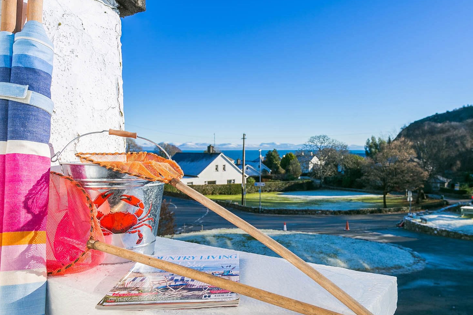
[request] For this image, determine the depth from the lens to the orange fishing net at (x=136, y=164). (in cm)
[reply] 85.1 cm
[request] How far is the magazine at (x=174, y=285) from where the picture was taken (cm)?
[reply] 78.4 cm
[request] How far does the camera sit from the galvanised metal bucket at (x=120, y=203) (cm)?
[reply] 88.3 cm
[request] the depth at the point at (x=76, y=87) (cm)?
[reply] 112.0 cm
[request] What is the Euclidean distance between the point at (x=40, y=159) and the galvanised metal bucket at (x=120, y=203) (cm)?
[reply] 18.7 cm
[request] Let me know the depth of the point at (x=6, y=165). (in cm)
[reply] 76.0 cm
